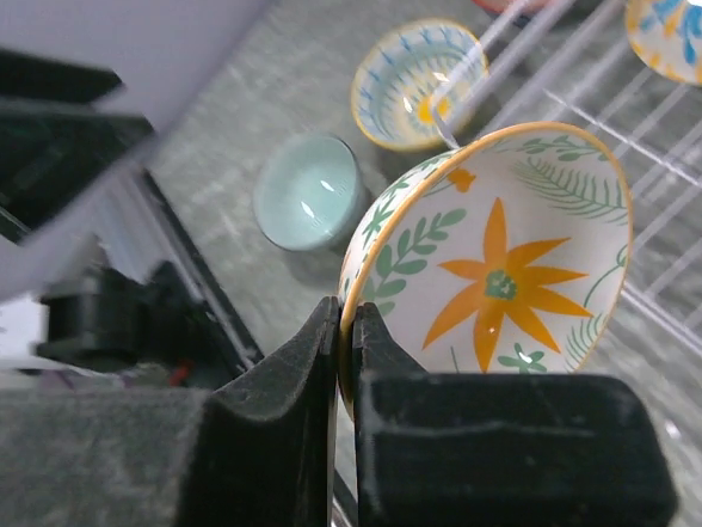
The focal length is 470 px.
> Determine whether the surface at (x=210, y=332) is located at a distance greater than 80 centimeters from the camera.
No.
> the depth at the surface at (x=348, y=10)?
53.4 centimeters.
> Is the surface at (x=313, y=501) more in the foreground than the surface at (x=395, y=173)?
Yes.
